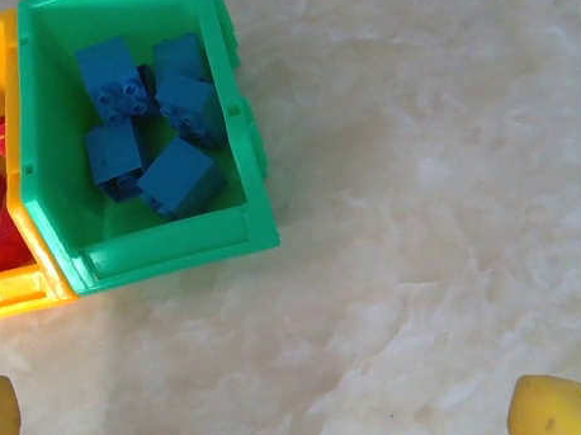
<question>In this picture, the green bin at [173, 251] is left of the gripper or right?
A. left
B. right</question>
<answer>A.</answer>
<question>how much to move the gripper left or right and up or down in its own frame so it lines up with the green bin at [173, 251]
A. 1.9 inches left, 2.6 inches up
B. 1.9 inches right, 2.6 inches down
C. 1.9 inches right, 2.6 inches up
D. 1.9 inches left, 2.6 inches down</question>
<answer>D.</answer>
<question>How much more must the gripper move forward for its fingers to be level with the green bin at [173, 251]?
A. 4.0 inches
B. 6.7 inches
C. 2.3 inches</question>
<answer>B.</answer>
